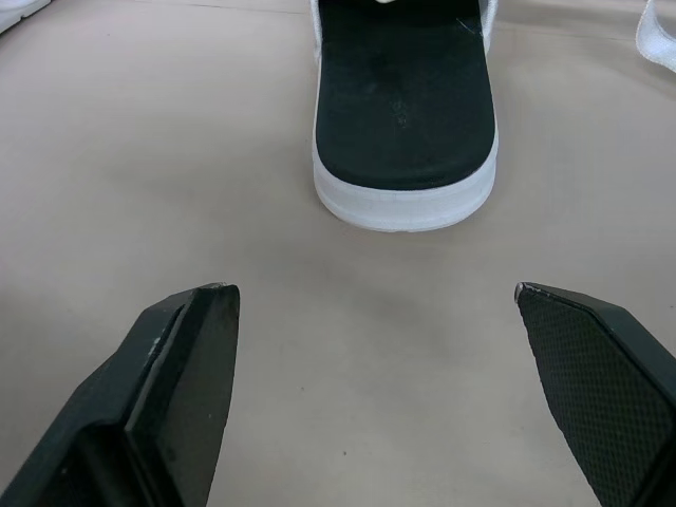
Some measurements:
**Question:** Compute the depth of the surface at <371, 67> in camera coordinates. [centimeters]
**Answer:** 17.5 centimeters.

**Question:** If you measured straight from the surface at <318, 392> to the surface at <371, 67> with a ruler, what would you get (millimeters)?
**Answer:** 134 millimeters.

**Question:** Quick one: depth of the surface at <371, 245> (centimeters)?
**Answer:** 16.1 centimeters.

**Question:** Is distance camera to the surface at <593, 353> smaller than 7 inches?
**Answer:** Yes.

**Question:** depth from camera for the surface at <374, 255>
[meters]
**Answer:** 0.159 meters.

